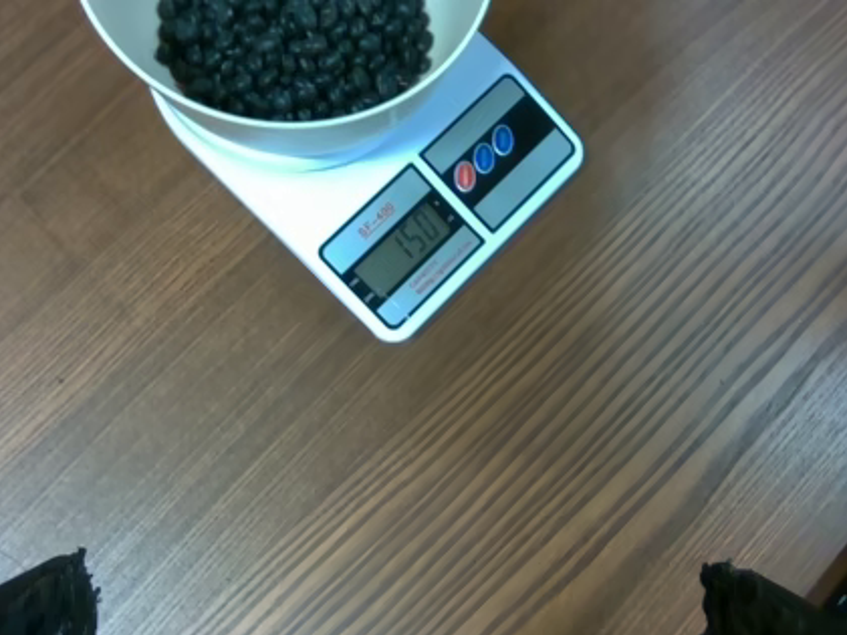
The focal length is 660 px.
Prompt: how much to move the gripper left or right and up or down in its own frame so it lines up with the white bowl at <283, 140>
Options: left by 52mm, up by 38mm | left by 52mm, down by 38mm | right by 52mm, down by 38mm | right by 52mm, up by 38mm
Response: left by 52mm, up by 38mm

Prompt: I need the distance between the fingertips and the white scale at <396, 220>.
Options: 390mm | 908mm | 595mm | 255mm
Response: 255mm

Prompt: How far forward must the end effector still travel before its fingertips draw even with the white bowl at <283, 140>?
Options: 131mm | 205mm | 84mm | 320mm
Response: 205mm

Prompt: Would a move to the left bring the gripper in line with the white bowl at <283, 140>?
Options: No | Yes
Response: Yes

